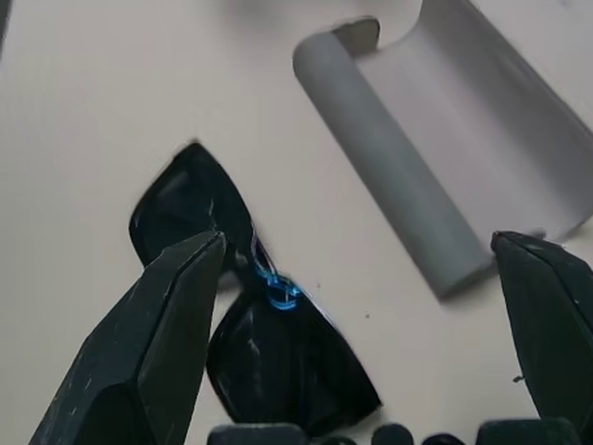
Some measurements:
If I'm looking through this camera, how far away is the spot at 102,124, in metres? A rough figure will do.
0.26 metres.
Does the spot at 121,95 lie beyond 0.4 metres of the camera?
Nope.
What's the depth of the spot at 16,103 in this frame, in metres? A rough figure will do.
0.26 metres.
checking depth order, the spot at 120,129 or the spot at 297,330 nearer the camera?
The spot at 297,330.
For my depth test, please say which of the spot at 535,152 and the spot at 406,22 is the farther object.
The spot at 406,22.
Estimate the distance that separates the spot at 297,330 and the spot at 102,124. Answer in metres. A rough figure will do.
0.14 metres.
